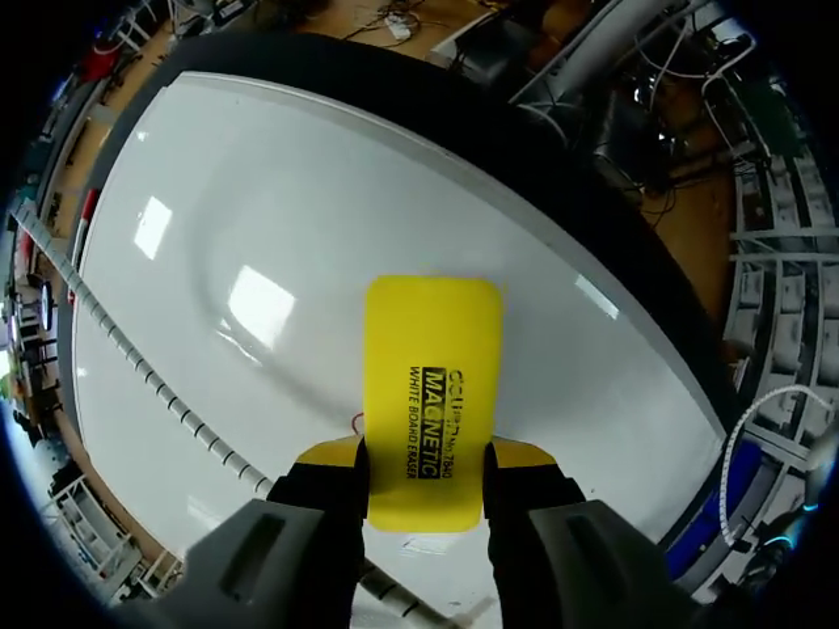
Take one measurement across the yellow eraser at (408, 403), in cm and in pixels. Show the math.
Actual size ≈ 4.8 cm
Opposite edges: (363, 402), (494, 406)
Apparent size = sqrt((494 - 363)^2 + (406 - 402)^2) = 131 px
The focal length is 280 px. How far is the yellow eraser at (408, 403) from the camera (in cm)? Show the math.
Depth = focal length * actual size / apparent size = 280 * 4.8 / 131 = 10.3 cm
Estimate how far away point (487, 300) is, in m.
0.10
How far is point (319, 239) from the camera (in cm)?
13.8
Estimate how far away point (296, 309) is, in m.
0.14
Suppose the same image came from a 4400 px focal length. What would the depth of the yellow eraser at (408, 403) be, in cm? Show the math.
Depth = focal length * actual size / apparent size = 4400 * 4.8 / 131 = 161.2 cm
